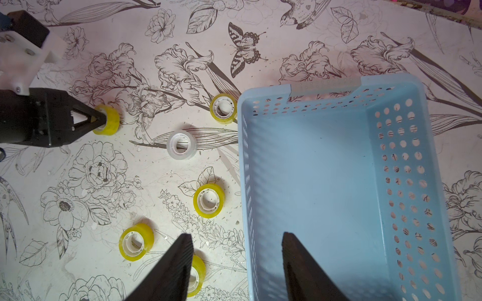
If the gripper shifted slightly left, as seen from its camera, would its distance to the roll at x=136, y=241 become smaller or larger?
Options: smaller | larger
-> smaller
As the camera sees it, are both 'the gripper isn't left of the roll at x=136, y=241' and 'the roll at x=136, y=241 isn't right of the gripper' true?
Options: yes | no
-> yes
